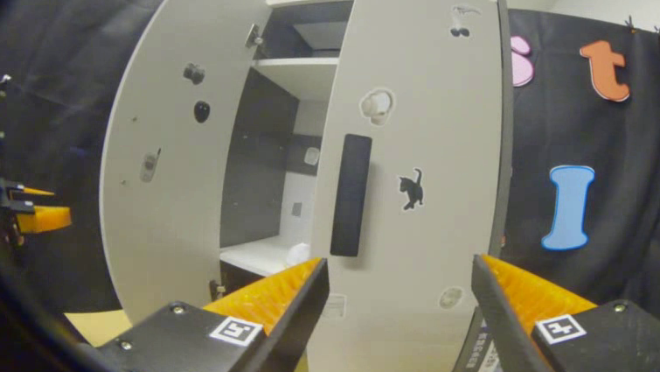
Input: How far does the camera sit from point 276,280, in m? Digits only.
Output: 0.133
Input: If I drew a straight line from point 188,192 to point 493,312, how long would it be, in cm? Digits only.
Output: 46.6
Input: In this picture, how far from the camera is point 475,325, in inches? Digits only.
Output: 14.6
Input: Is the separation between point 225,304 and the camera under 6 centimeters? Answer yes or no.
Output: no
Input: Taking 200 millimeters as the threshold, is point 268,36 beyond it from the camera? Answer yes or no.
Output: yes
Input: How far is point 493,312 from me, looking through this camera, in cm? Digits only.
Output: 9.9
